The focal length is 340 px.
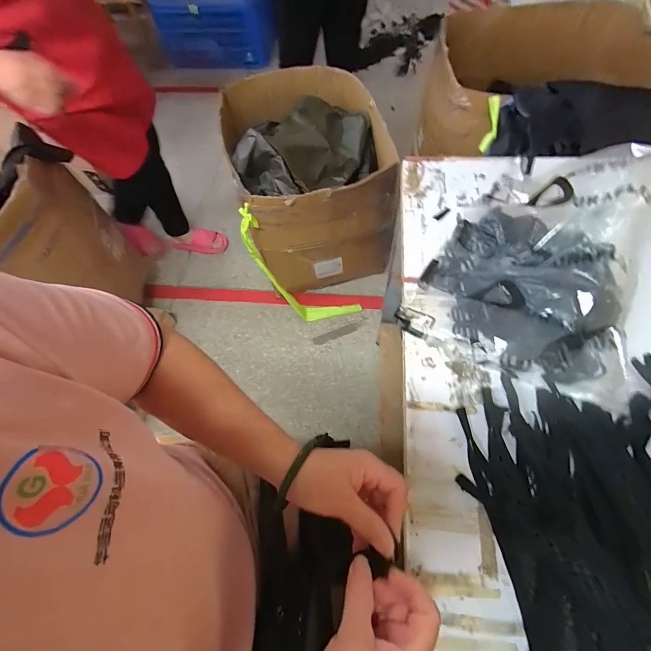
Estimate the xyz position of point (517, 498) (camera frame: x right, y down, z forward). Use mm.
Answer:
(212, 191, 381)

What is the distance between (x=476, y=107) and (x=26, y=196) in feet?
3.960

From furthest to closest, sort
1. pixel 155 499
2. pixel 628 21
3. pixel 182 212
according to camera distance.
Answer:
pixel 182 212
pixel 628 21
pixel 155 499

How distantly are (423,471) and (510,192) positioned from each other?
369 mm

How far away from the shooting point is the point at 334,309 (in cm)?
133.0

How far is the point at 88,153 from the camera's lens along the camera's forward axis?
3.115ft

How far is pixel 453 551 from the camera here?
1.213 ft

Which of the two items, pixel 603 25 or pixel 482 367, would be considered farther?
pixel 603 25

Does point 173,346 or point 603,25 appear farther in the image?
point 603,25

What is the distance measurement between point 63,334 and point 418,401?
1.222 ft

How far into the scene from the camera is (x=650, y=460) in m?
0.380

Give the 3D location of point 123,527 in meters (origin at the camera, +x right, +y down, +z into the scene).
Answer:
(-0.123, 0.123, 0.210)

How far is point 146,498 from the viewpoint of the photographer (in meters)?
0.230

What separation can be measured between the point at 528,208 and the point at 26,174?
3.256 ft

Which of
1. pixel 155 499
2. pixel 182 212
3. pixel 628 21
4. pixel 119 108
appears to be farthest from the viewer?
pixel 182 212

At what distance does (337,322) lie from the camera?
51.33 inches

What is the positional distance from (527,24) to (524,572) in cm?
153.8

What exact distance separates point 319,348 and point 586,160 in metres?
0.952

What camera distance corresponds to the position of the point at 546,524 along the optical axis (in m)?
0.361

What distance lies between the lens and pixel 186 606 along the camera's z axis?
0.245 meters

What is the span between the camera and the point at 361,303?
1331mm

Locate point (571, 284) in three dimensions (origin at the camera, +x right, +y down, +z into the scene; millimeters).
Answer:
(287, -48, 402)

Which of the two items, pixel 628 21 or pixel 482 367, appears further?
pixel 628 21
